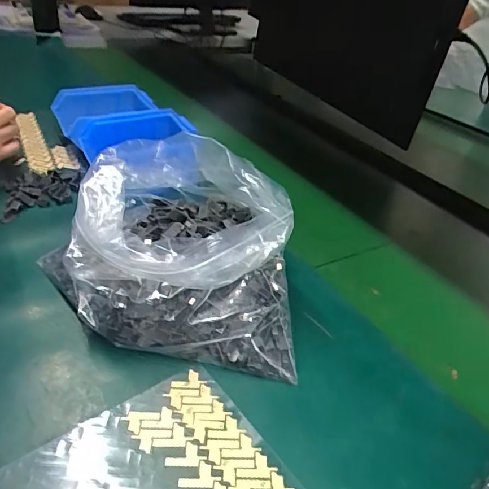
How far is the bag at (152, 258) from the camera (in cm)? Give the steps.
Endpoints: (38, 261), (284, 261)
Physical size ≈ 22.6 cm
Apparent size = 284 - 38 = 246 px
Focal length ≈ 440 px
Distance from the camera = focal length × physical size / apparent size = 440 × 22.6 / 246 = 40.4 cm
